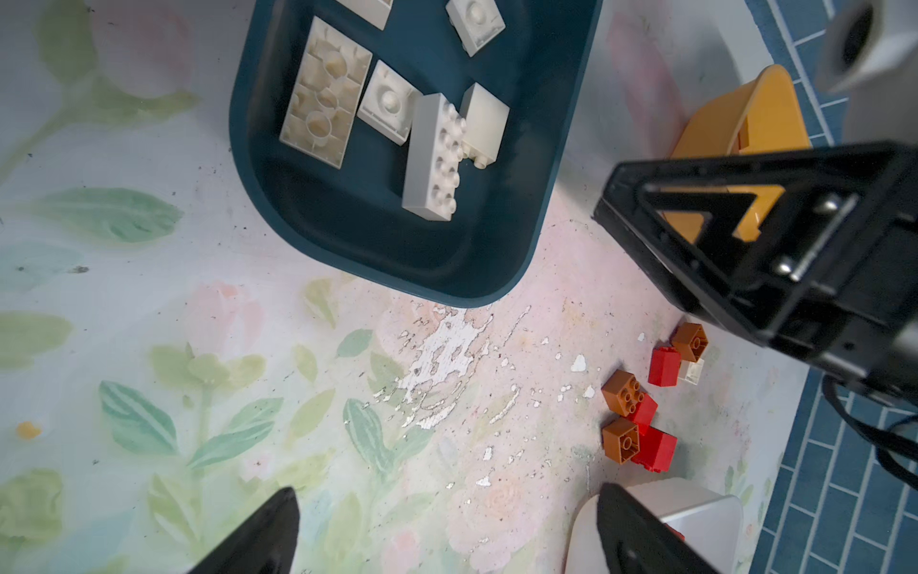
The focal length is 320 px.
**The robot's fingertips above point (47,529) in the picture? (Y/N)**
Y

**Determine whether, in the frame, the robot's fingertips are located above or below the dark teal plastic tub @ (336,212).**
below

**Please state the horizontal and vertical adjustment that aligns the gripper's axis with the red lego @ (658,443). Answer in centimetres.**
23.0 centimetres to the right; 19.6 centimetres down

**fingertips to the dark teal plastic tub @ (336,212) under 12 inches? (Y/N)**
Y

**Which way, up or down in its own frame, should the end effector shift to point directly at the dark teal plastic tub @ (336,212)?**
up

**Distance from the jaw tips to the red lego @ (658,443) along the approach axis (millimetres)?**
about 189 millimetres

